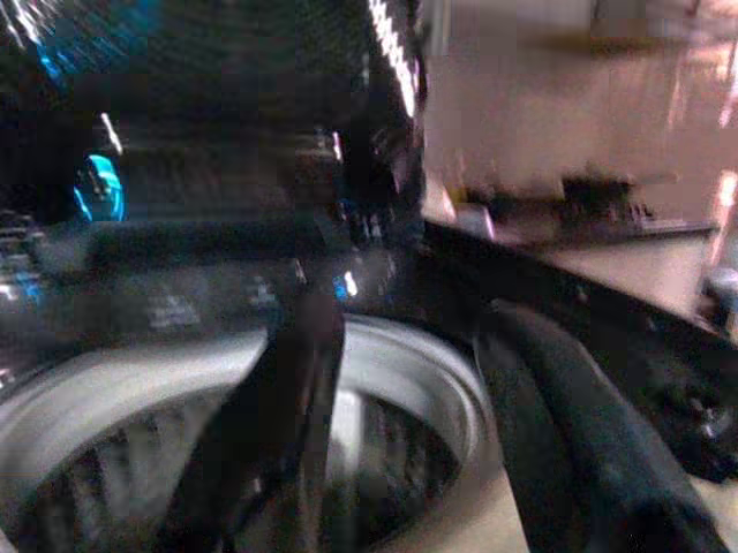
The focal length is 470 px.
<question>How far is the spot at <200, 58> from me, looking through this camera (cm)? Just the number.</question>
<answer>43</answer>
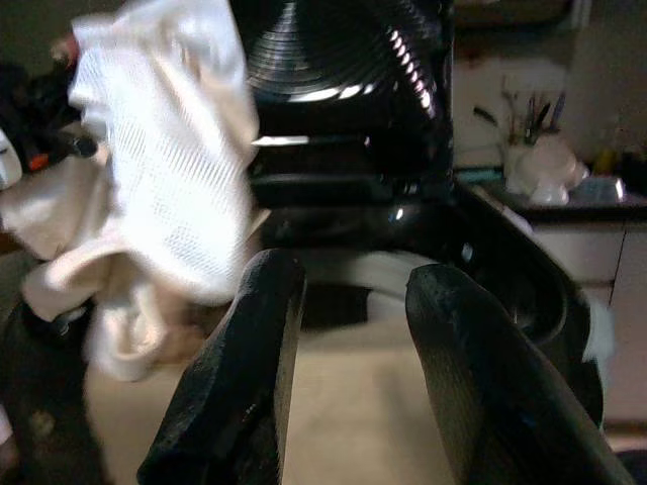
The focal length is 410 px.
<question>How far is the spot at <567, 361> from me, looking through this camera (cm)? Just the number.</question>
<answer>30</answer>
